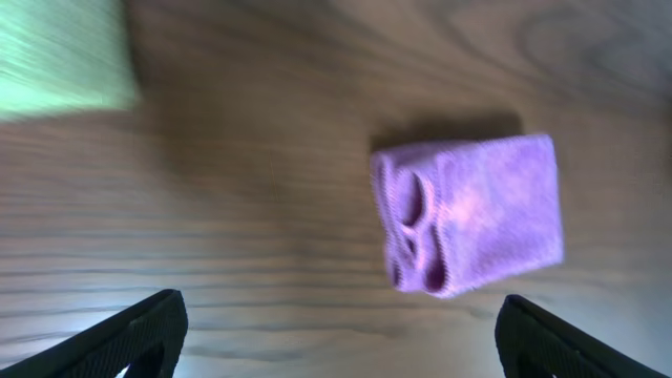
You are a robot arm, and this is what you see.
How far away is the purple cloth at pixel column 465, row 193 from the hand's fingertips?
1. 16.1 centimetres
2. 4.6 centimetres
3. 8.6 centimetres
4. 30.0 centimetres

1

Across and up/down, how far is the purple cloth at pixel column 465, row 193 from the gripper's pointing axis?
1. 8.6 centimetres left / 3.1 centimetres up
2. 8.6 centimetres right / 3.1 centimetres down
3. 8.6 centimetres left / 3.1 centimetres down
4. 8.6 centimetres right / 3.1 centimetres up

2

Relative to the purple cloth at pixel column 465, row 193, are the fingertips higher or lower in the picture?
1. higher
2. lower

2

